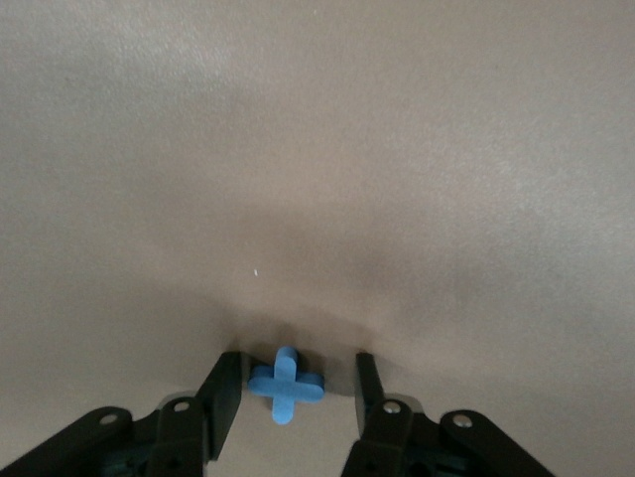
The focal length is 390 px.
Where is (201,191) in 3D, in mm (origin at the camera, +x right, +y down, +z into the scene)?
(-43, -19, 140)

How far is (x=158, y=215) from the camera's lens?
142 mm

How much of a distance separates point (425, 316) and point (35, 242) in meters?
0.152

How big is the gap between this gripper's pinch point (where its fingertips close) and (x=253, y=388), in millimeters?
22

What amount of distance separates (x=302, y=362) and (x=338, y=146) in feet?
0.281

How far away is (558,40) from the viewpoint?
12.9 cm

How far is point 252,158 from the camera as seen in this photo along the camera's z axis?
0.450ft

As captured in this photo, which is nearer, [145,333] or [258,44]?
[258,44]

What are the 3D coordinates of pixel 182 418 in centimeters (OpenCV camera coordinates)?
(-4.0, 5.0, 10.9)

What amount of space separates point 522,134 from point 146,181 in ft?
0.446

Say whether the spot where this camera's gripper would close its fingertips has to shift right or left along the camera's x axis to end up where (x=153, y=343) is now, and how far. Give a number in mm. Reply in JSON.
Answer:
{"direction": "left", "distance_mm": 57}

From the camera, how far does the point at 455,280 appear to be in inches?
5.83

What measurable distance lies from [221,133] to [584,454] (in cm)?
20.1

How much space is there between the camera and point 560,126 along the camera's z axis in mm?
135

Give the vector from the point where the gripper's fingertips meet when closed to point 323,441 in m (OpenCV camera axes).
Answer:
(0.012, 0.023, 0.000)

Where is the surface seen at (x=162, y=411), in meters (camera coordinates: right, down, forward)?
(-0.047, 0.050, 0.114)

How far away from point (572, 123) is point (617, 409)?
12.1 centimetres

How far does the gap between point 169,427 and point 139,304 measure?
0.060 meters

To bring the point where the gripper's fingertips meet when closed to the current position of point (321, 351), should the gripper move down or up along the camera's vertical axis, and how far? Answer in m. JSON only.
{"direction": "up", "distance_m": 0.019}

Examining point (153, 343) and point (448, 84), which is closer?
point (448, 84)

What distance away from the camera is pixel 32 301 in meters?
0.149

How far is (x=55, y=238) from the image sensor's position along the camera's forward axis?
14.3cm

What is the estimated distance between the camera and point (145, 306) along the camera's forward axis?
0.150 m

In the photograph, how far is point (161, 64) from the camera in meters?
0.130
